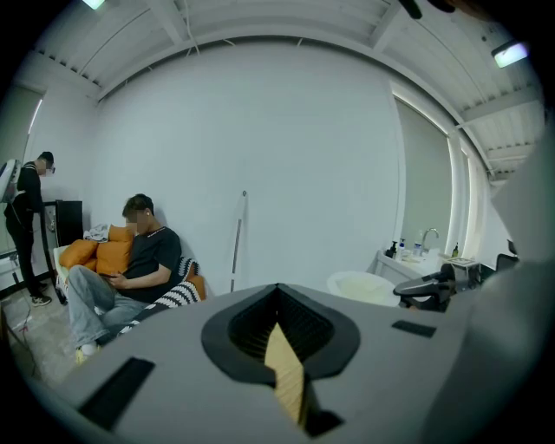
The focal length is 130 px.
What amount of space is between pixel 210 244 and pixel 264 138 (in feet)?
2.590

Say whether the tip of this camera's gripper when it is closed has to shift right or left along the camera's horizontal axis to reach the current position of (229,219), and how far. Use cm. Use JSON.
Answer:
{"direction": "left", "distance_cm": 31.5}

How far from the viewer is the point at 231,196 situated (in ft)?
2.608

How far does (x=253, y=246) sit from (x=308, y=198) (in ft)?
1.527

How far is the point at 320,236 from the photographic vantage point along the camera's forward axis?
823 millimetres

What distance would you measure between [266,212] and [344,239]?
0.556 m

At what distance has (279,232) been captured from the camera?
2.687 feet

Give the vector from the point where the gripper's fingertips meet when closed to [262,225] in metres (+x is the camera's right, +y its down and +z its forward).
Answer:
(-0.101, -0.024, 0.704)

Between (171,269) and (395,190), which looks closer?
(171,269)

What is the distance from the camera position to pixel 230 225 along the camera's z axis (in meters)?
0.815

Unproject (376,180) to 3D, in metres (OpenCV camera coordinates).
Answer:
(0.715, -0.291, 0.786)

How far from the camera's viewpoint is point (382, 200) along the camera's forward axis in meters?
0.802

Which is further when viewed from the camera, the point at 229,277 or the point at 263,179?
the point at 229,277

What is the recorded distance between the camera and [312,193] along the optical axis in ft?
2.607

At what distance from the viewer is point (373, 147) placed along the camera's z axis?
75.9 cm

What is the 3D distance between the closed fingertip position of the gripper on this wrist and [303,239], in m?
0.736

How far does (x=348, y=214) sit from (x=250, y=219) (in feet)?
2.113

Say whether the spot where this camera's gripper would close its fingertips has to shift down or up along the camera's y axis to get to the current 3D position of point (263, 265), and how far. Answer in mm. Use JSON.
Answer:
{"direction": "down", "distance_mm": 245}

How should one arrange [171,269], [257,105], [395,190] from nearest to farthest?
1. [171,269]
2. [257,105]
3. [395,190]

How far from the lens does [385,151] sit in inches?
29.97

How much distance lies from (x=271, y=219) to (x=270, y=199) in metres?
0.130

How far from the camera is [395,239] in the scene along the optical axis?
830 millimetres

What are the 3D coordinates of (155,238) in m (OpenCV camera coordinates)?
(-0.765, 0.107, 0.646)

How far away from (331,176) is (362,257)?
61.8cm

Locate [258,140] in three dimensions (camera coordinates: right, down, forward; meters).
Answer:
(-0.117, -0.515, 0.757)

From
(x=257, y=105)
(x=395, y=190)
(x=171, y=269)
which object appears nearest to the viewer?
(x=171, y=269)
